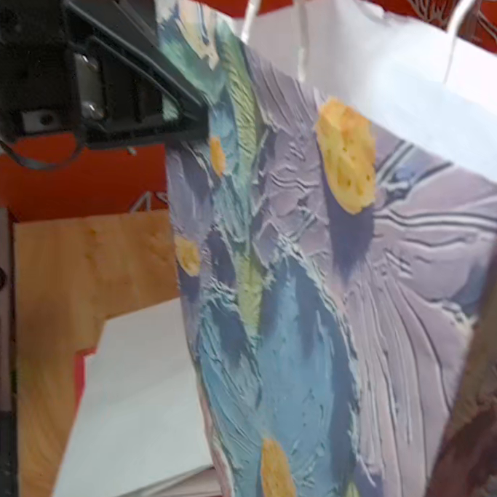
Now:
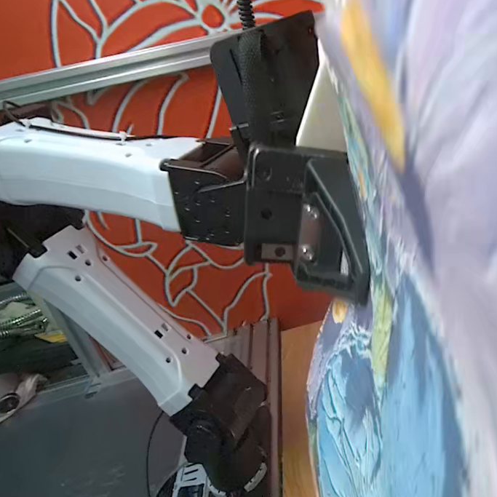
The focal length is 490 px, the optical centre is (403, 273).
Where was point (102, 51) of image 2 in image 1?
out of view
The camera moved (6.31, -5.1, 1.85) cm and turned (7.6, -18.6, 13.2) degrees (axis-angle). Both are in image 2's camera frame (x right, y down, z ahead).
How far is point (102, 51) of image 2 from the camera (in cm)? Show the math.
Match in image 1: out of view, so can't triangulate
Depth ≈ 61.6 cm
